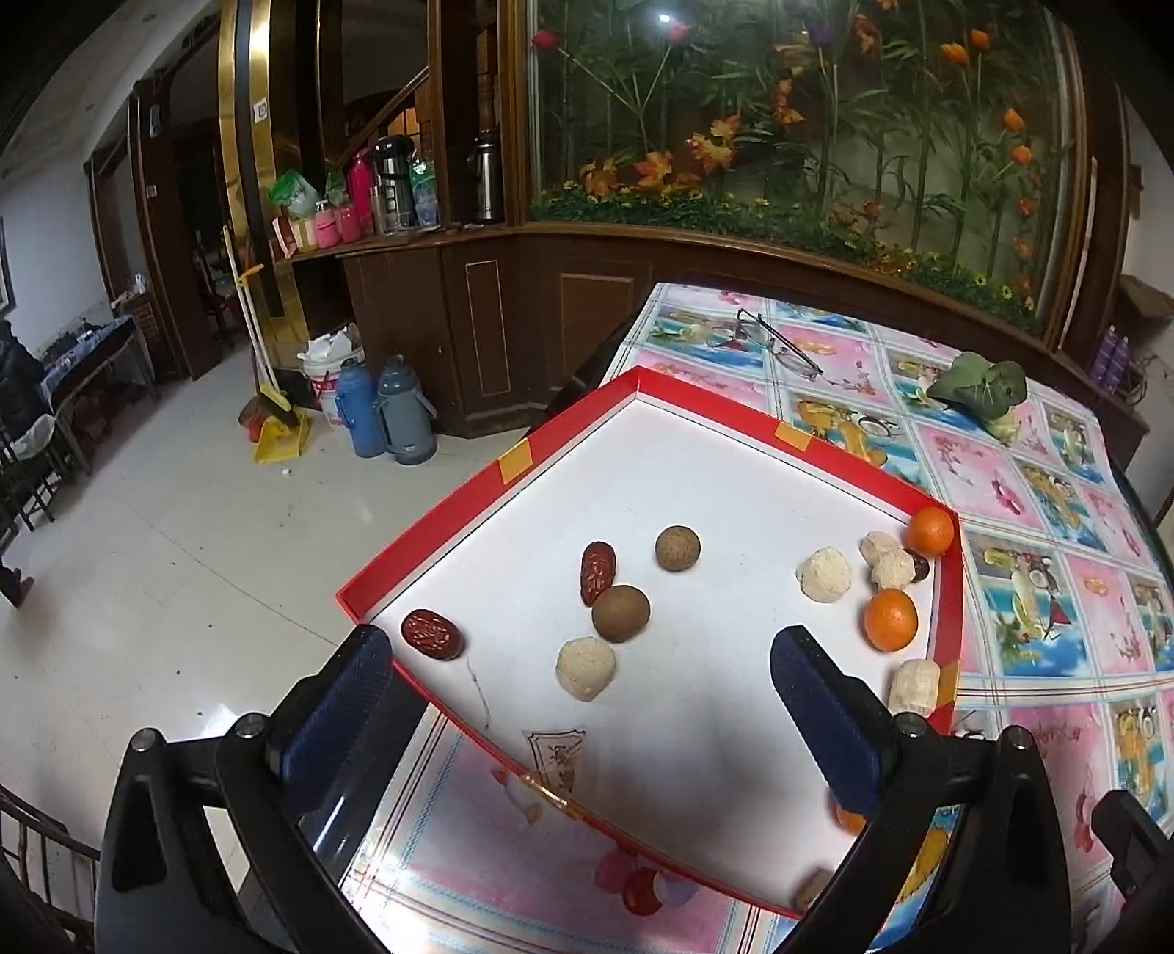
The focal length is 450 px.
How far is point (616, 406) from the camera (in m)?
0.308
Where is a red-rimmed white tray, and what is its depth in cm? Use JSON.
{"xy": [687, 759], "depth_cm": 14.8}
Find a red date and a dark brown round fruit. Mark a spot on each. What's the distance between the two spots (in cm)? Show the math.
Red date: at (596, 571), depth ≈ 19.6 cm
Dark brown round fruit: at (621, 610), depth ≈ 17.9 cm
Offset in the image plane ≈ 1.7 cm
Depth offset = 19.6 − 17.9 = 1.7 cm
Straight-line distance = √(offset in the image plane² + depth offset²) = √(1.7² + 1.7²) = 2.4 cm
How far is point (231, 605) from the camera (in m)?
1.026
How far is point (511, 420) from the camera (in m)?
1.563
